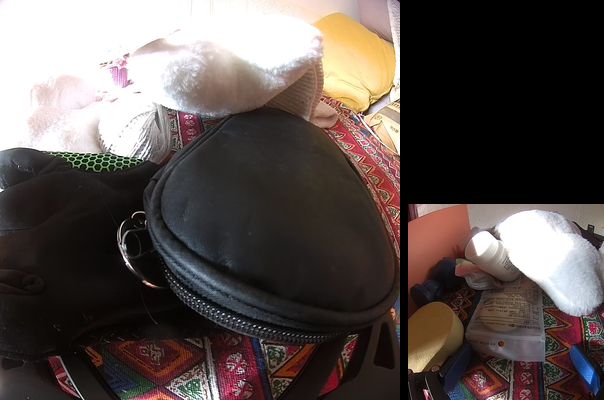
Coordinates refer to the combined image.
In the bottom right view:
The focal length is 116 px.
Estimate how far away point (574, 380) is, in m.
0.08
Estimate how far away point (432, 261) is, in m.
0.14
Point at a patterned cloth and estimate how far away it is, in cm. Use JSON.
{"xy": [529, 393], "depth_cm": 7.8}
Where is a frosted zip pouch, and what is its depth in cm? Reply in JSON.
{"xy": [508, 326], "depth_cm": 10.8}
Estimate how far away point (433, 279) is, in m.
0.14
